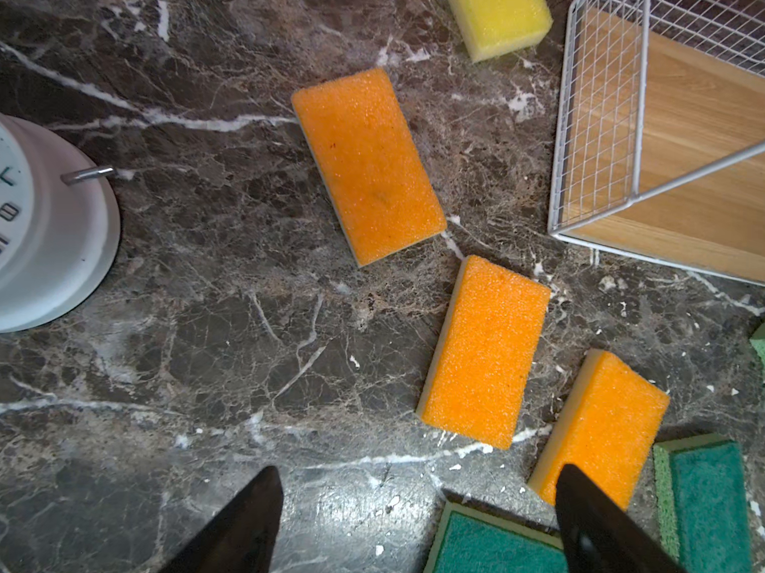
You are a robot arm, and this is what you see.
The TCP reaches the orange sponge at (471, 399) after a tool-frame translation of 0.038 m right, 0.081 m down and 0.116 m forward.
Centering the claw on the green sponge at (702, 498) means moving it 0.231 m right and 0.175 m down.
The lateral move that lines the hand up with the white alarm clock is 0.183 m left.
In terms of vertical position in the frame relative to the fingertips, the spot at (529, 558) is further down.
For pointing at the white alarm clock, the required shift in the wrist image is up.
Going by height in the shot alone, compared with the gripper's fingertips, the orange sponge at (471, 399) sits higher.
